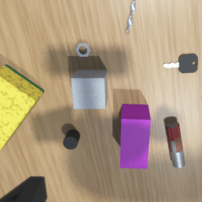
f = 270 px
[request] So how far away from us is the key at <185, 63> in this picture?
[reply] It's about 33 cm away.
[request] What depth does the camera see pixel <80, 14> at?
[reply] Somewhere near 33 cm.
[request] So how far away from us is the cap at <71, 139> in this picture?
[reply] Roughly 36 cm from the viewpoint.
[request] Tell me the distance between the camera and pixel <88, 151>.
[reply] The depth is 39 cm.
[request] I want to know how far the nut at <81, 53> is from the camera.
[reply] Around 34 cm.
[request] Distance from camera to the battery at <175, 144>: does it exceed 30 cm?
[reply] yes
[request] Next, the distance between the block at <134, 136> and the nut at <81, 53>.
[reply] About 12 cm, straight-line.
[request] Next, the distance between the cube at <90, 89> and the battery at <175, 144>.
[reply] 14 cm
